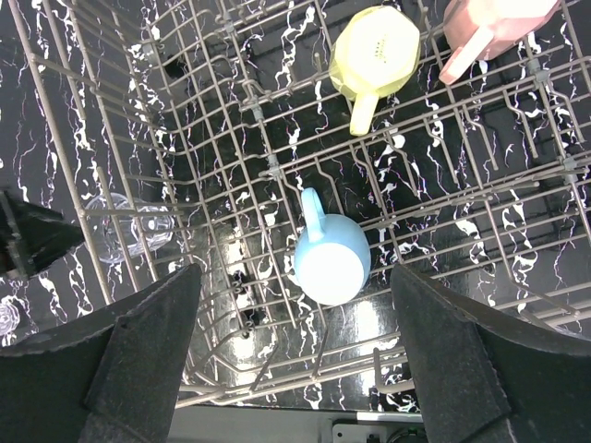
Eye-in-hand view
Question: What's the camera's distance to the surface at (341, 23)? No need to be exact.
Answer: approx. 0.46 m

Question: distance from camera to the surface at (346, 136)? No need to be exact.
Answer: approx. 0.46 m

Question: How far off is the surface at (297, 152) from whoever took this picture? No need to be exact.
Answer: approx. 0.47 m

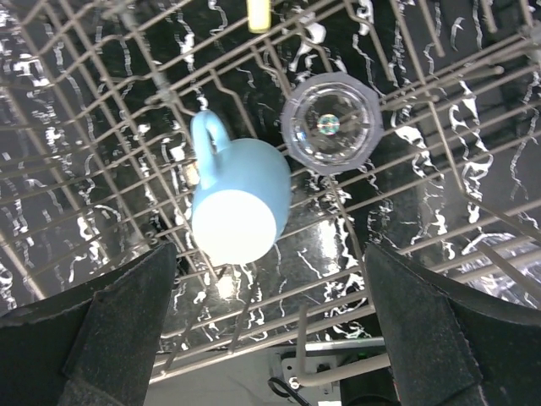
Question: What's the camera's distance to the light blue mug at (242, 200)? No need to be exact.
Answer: approx. 0.22 m

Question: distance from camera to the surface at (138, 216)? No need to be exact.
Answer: approx. 0.40 m

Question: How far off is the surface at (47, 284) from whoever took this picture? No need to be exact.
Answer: approx. 0.44 m

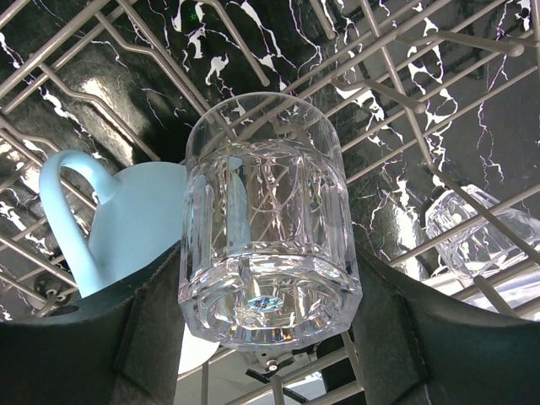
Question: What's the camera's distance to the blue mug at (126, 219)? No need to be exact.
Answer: approx. 0.17 m

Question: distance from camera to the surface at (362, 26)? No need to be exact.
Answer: approx. 0.22 m

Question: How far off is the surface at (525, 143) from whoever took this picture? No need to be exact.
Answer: approx. 0.29 m

